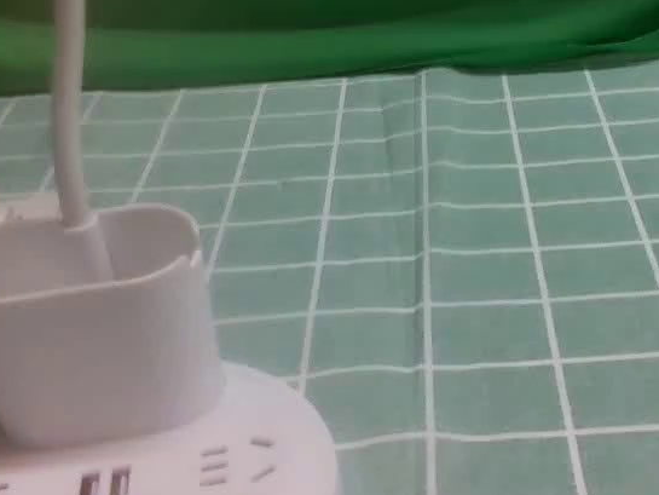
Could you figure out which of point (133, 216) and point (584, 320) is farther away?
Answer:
point (584, 320)
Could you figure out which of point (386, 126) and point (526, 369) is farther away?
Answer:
point (386, 126)
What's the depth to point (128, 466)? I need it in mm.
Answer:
341
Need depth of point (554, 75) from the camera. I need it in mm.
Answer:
640
